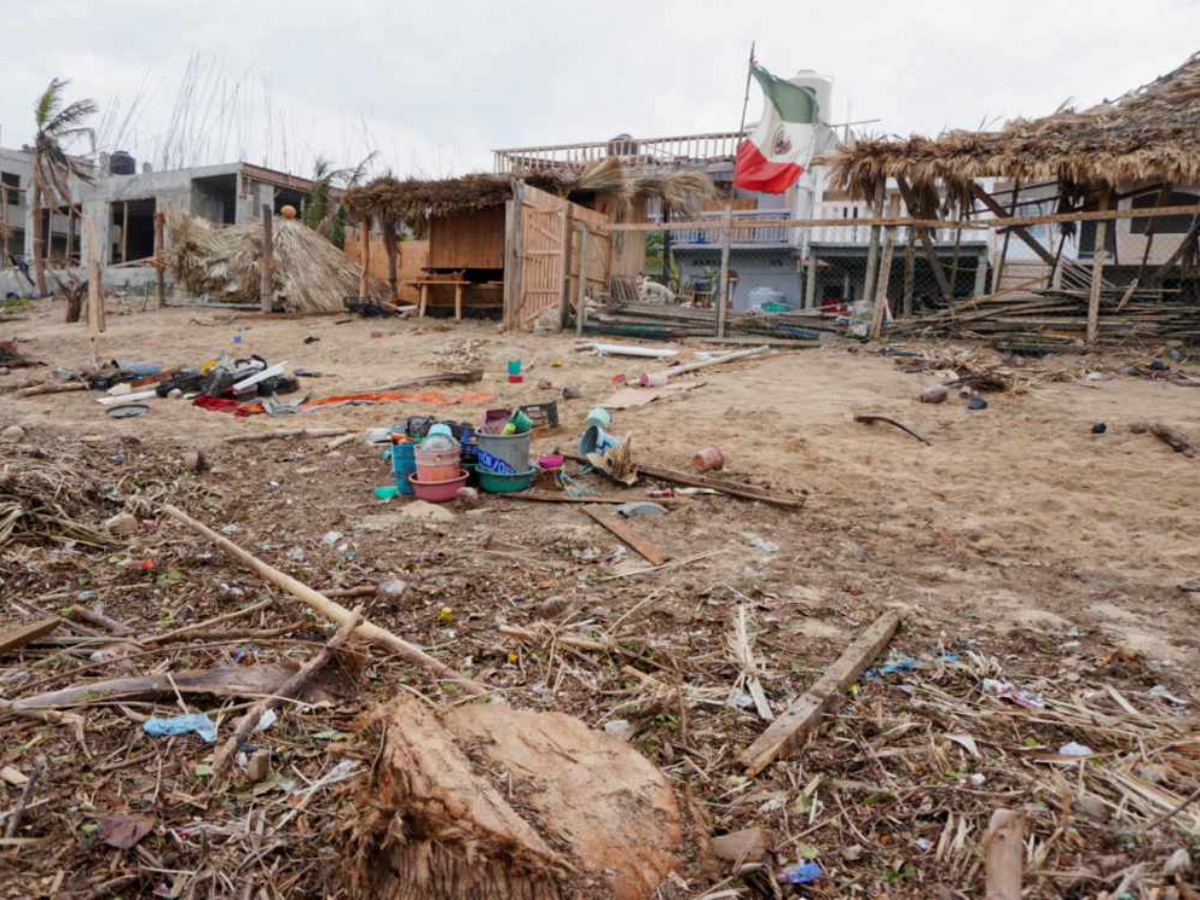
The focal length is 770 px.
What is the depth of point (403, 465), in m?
4.836
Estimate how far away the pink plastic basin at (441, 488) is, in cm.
451.6
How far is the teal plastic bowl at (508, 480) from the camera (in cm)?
472.3
